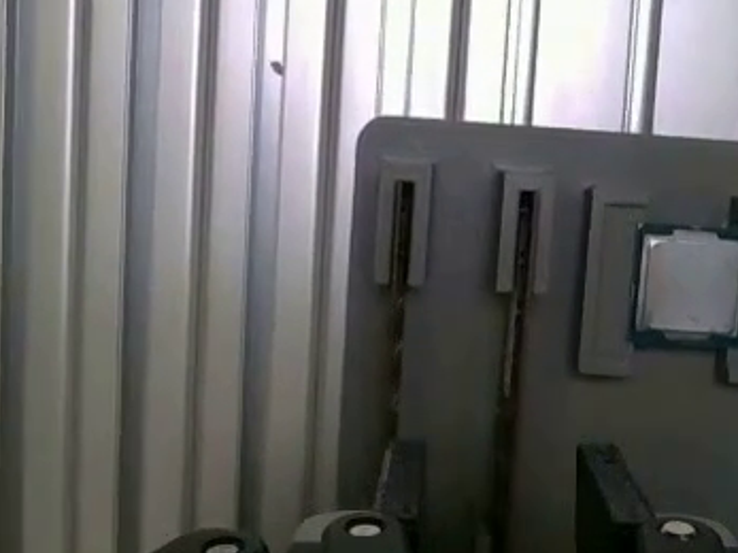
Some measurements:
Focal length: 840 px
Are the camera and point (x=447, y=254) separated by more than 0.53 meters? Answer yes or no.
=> No.
